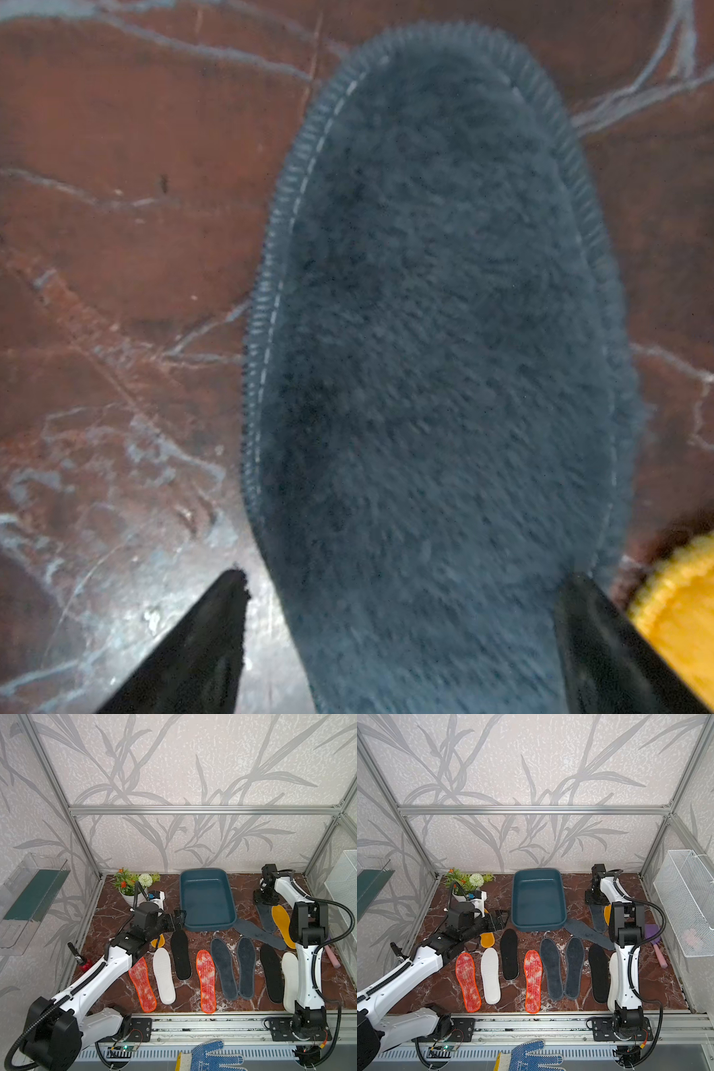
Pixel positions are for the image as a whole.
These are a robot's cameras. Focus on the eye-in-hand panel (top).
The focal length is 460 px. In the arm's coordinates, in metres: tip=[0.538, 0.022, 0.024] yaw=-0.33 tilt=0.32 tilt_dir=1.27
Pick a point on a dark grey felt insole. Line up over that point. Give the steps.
Dark grey felt insole: pixel (438, 317)
Going straight down, the gripper lands at: (401, 554)
Error right in the picture ≈ 0.007 m
Error up in the picture ≈ 0.053 m
Picture right, in the arm's axes = (cos(yaw), sin(yaw)) = (cos(-0.33), sin(-0.33)) = (0.946, -0.324)
Picture up, in the arm's axes = (-sin(yaw), cos(yaw)) = (0.324, 0.946)
Move = error right × picture right + error up × picture up = 0.007 × (0.946, -0.324) + 0.053 × (0.324, 0.946) = (0.024, 0.048) m
Goal = tip + move = (0.538, 0.022) + (0.024, 0.048) = (0.562, 0.070) m
Length of the move = √(0.024² + 0.048²) = 0.054 m
Lined up already (within 0.02 m)? 0.054 ≥ 0.02, so no
